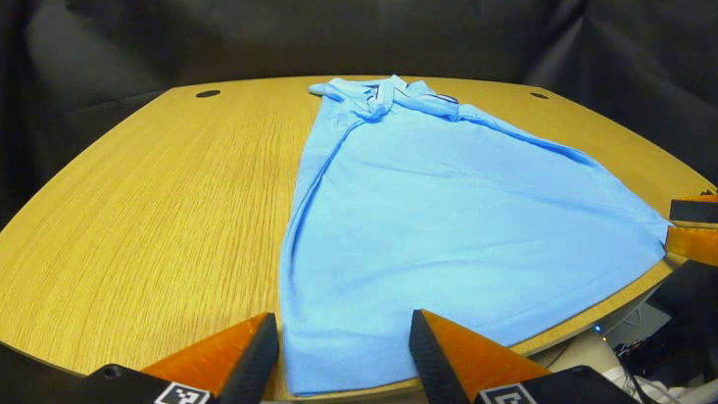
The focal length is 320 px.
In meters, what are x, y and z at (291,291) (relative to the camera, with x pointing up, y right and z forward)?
(-0.062, -0.040, 0.179)

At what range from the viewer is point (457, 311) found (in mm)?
170

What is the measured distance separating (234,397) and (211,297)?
11.4 cm

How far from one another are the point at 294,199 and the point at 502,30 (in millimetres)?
824

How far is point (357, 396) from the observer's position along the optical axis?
0.122 m

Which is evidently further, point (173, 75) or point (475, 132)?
point (173, 75)

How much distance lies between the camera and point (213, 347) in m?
0.102

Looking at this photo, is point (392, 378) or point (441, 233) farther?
point (441, 233)

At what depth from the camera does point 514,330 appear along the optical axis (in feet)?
0.507

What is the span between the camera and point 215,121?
42.6 cm

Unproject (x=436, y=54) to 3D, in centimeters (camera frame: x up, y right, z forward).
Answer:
(43.5, 20.7, 72.0)

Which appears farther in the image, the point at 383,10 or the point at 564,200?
the point at 383,10

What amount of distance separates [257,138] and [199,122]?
0.139 meters

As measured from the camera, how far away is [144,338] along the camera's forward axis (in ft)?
0.446

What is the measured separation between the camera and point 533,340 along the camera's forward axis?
14.9 cm

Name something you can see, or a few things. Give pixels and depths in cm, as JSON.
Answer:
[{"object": "bench", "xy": [131, 224], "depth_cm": 22.0}, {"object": "shirt", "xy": [444, 224], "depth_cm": 23.9}]

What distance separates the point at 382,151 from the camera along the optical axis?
341 mm

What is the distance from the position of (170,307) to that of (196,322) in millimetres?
23
